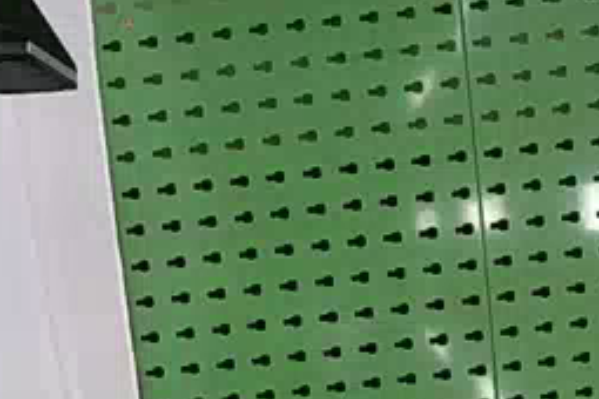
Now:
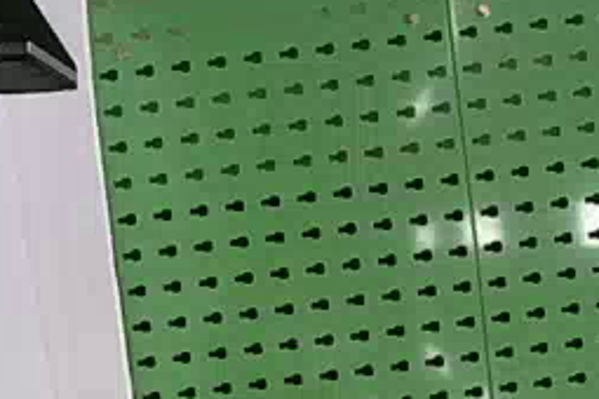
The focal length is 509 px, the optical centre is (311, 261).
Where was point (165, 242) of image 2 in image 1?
[169, 217]
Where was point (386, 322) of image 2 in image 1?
[390, 300]
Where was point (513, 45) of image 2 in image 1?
[524, 19]
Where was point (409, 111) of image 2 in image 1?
[417, 86]
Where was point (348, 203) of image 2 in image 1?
[354, 179]
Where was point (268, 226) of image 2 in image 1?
[273, 202]
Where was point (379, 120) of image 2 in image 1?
[386, 95]
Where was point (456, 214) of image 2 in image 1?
[463, 192]
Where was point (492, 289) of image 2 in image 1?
[497, 268]
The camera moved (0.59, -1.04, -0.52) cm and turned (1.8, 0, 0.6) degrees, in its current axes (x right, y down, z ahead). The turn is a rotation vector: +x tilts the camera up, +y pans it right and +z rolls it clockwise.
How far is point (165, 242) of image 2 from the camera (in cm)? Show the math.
In image 1: (169, 217)
Lens distortion: small
Without the rotation = (169, 217) rotated by (-1.8, 0, -0.6) degrees = (169, 235)
Disparity in y = 235 − 242 = -7 px, too small to triangulate
Depth by eye ≈ 69.8 cm
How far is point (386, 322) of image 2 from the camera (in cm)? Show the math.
In image 1: (390, 300)
Lens distortion: small
Without the rotation = (390, 300) rotated by (-1.8, 0, -0.6) degrees = (391, 315)
Disparity in y = 315 − 322 = -7 px, too small to triangulate
Depth by eye ≈ 70.4 cm
